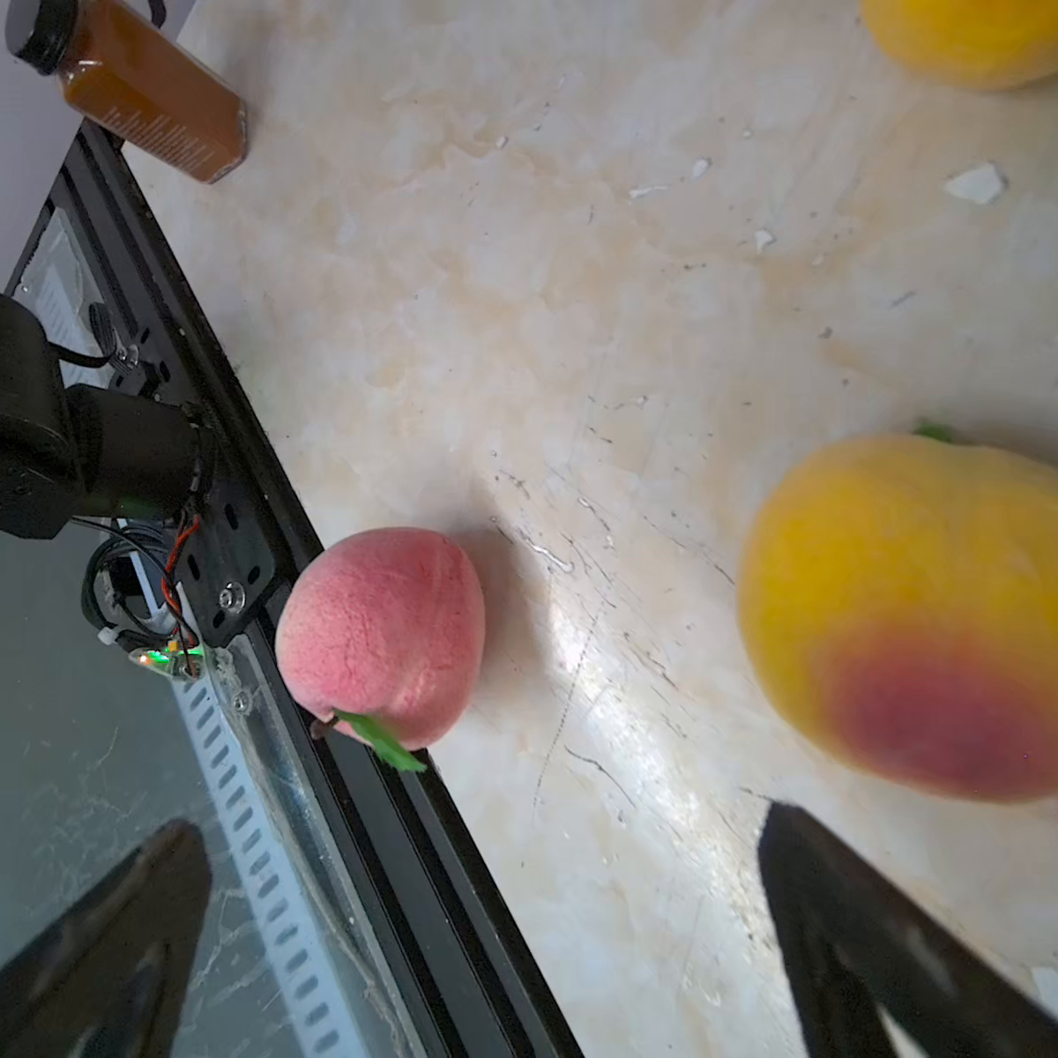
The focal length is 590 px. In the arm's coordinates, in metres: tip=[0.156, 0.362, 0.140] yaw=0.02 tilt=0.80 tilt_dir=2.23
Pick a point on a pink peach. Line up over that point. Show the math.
Pink peach: pixel (383, 637)
Going straight down, the gripper lands at: (680, 724)
Offset right in the picture ≈ -0.075 m
Offset up in the picture ≈ 0.028 m
Picture right, in the arm's axes = (cos(yaw), sin(yaw)) = (cos(0.02), sin(0.02)) = (1.000, 0.020)
Picture up, in the arm's axes = (-sin(yaw), cos(yaw)) = (-0.020, 1.000)
Move = offset right × picture right + offset up × picture up = -0.075 × (1.000, 0.020) + 0.028 × (-0.020, 1.000) = (-0.076, 0.026) m
New position = tip + move = (0.156, 0.362) + (-0.076, 0.026) = (0.080, 0.388) m
Distance to move = √((-0.076)² + 0.026²) = 0.080 m
Lined up before the move (within 0.02 m)? 0.080 ≥ 0.02, so no
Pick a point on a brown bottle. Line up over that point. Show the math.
Brown bottle: pixel (141, 82)
Going straight down, the gripper lands at: (680, 724)
Offset right in the picture ≈ -0.244 m
Offset up in the picture ≈ 0.287 m
Picture right, in the arm's axes = (cos(yaw), sin(yaw)) = (cos(0.02), sin(0.02)) = (1.000, 0.020)
Picture up, in the arm's axes = (-sin(yaw), cos(yaw)) = (-0.020, 1.000)
Move = offset right × picture right + offset up × picture up = -0.244 × (1.000, 0.020) + 0.287 × (-0.020, 1.000) = (-0.250, 0.282) m
New position = tip + move = (0.156, 0.362) + (-0.250, 0.282) = (-0.094, 0.644) m
Distance to move = √((-0.250)² + 0.282²) = 0.377 m
Lined up before the move (within 0.02 m)? 0.377 ≥ 0.02, so no
